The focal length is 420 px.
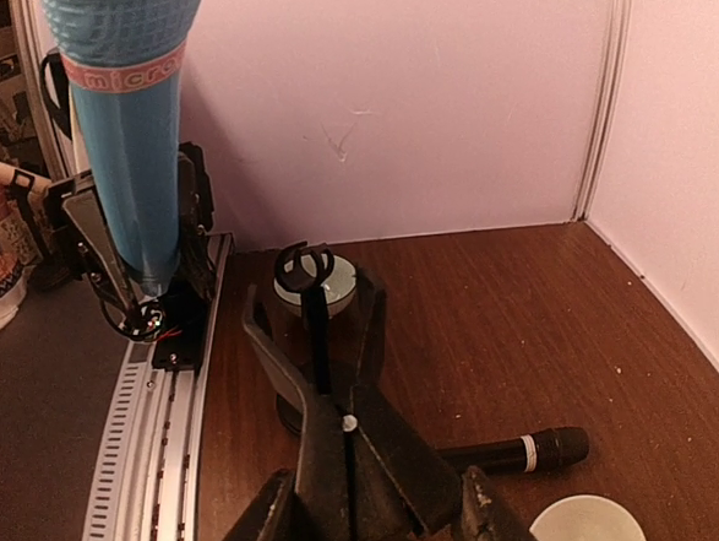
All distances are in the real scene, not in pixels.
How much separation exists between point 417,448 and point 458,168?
702mm

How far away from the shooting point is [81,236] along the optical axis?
0.175 meters

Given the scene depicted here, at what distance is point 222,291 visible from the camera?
62.2 centimetres

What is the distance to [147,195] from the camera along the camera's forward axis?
136 mm

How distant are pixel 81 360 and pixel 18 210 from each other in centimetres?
31.0

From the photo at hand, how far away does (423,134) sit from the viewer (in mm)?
685

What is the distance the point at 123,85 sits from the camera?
3.37 inches

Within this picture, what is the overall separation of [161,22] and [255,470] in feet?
1.360

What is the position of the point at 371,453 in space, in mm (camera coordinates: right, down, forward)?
(3, 43, 92)

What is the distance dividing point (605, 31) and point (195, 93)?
2.433 feet

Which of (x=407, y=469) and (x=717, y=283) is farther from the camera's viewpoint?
(x=717, y=283)

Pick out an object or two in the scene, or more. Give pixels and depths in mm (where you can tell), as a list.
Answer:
- black clip (320, 341): 387 mm
- empty C-shaped clip (304, 261)

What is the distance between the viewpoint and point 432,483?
0.082 m

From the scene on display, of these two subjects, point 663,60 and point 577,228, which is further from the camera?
point 577,228

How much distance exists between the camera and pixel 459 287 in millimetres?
617

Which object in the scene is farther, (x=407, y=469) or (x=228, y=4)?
(x=228, y=4)

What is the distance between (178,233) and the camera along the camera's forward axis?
187 millimetres

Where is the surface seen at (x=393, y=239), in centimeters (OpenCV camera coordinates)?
(6.0, -5.3, 72.2)
